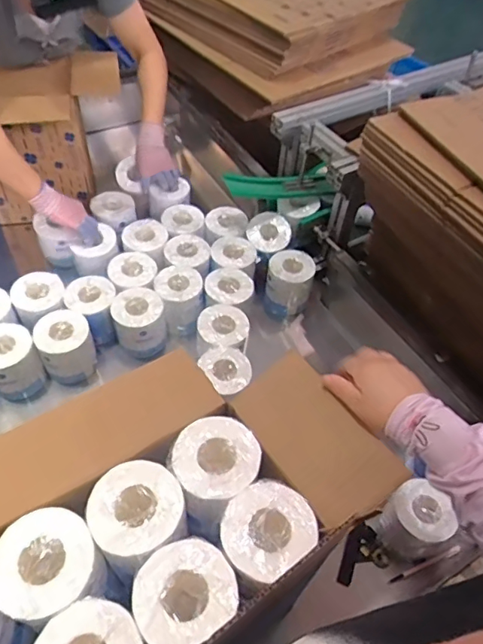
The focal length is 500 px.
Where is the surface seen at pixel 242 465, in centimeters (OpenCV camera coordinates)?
(0.1, 16.2, 56.5)

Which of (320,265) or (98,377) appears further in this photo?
(320,265)

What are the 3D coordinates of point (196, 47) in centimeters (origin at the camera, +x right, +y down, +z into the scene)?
(-12.4, -76.3, 138.3)

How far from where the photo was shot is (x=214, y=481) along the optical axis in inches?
21.77

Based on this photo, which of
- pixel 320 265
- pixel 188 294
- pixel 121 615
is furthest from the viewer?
pixel 320 265

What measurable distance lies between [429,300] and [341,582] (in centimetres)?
56.1

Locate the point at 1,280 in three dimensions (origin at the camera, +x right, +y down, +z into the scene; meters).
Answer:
(-0.671, -0.115, 1.393)

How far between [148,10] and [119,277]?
91.6 cm

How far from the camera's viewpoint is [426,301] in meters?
1.040

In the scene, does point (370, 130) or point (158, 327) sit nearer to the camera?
point (370, 130)

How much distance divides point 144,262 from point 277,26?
65.6 centimetres

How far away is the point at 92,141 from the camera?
1926 millimetres

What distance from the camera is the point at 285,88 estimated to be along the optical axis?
123.5 cm

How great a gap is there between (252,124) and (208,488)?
113.4 cm

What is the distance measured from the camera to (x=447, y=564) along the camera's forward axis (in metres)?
0.866

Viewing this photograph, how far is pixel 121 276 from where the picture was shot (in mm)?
1058

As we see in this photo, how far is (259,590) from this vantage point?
1.619ft

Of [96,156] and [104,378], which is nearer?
[104,378]

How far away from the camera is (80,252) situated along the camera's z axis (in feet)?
3.531

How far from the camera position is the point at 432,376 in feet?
3.179

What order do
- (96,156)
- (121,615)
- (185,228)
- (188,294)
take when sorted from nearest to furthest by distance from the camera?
(121,615), (188,294), (185,228), (96,156)

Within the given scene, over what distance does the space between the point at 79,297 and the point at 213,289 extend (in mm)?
274

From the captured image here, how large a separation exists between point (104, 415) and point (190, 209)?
28.95 inches
